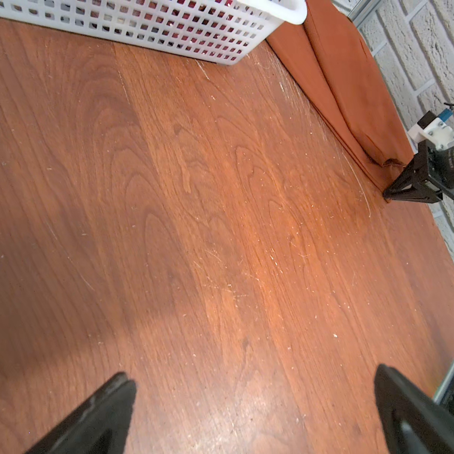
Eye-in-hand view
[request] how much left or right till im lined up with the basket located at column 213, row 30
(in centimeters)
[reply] 4.6 cm left.
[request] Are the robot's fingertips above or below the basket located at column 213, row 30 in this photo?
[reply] Below.
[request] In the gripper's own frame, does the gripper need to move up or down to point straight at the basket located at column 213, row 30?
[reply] Up.
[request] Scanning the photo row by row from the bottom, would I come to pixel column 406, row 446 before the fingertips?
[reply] Yes.
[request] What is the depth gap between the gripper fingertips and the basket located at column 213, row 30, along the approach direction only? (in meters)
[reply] 0.267 m.
